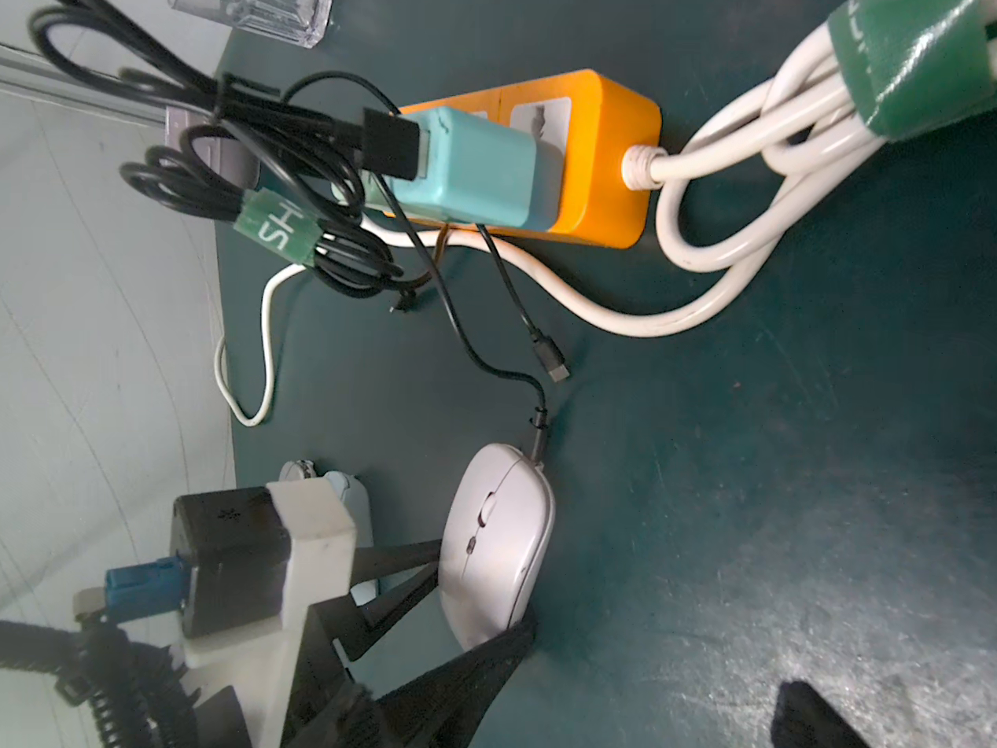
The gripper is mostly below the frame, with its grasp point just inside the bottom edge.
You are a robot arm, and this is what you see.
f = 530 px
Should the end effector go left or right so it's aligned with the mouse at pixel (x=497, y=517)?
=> left
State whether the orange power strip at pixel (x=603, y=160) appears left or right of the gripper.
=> right
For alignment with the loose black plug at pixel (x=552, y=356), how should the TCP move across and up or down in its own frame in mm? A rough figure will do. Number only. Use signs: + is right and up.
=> -7, 7
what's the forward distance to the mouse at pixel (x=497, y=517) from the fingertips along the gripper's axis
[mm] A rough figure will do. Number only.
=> 139
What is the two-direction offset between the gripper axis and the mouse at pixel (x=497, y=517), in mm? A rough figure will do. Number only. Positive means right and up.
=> -34, -63
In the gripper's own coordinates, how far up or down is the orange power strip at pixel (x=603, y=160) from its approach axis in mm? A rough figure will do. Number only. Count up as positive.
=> 80
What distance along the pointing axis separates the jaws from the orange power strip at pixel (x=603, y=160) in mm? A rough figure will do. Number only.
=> 133
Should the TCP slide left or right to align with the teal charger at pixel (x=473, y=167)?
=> left
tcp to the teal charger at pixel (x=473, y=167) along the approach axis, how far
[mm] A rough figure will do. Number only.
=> 112
